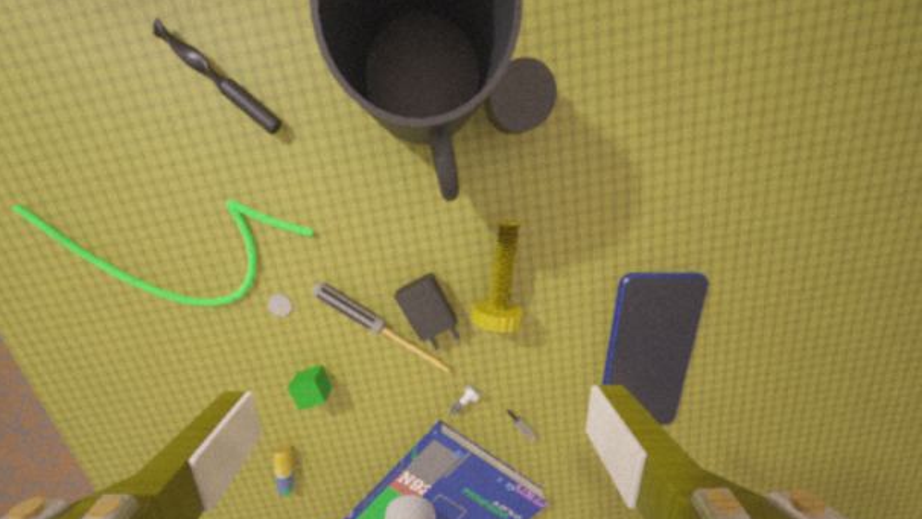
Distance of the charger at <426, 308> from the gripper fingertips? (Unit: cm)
16.4 cm.
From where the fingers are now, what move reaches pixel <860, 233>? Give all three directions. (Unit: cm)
Right: 33.6 cm, up: 2.0 cm and forward: 19.2 cm.
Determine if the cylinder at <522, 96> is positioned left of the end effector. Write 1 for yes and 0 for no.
0
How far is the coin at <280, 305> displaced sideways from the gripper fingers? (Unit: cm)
Left: 12.3 cm.
